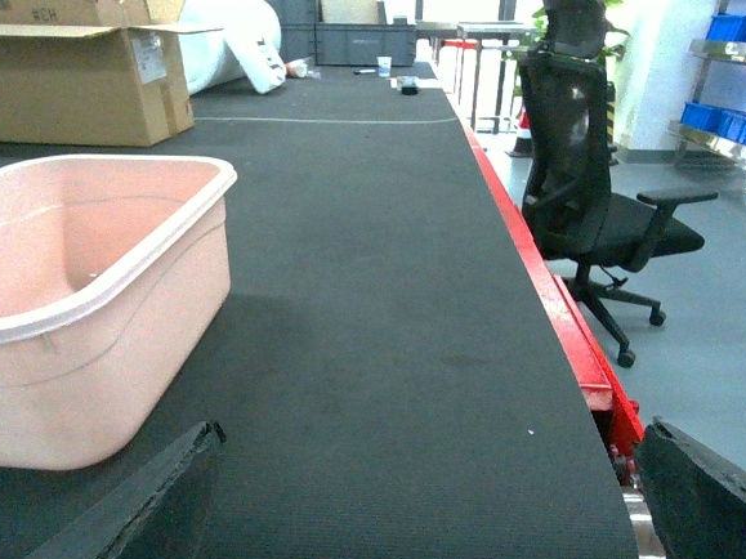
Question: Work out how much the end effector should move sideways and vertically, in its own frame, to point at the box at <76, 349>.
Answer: 189mm to the left and 95mm down

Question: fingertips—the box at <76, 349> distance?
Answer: 274mm

